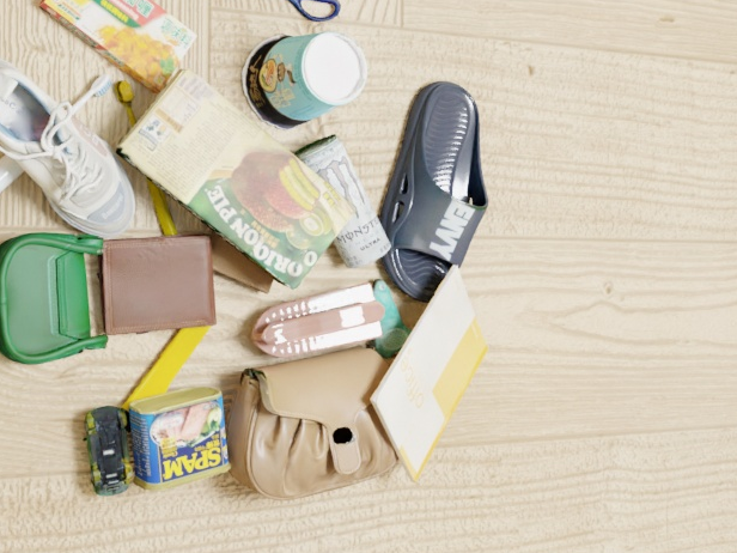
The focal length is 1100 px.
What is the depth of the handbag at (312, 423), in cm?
119.3
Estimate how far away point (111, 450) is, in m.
1.113
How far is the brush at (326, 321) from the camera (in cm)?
120.7
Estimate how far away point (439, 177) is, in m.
1.243
